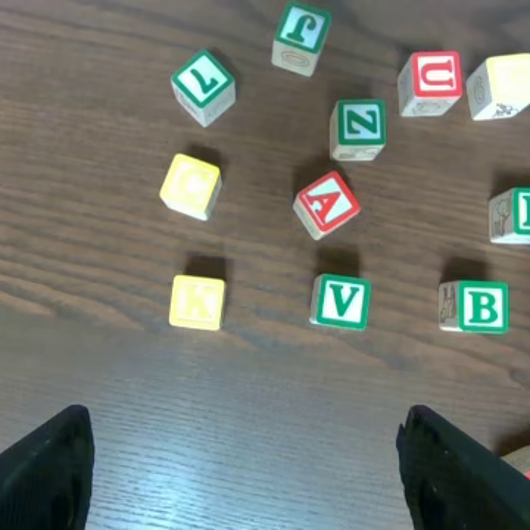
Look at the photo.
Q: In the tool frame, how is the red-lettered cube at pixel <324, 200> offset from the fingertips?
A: 50 mm to the right, then 20 mm down, then 207 mm forward
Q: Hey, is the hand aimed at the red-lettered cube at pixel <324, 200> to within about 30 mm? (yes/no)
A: no
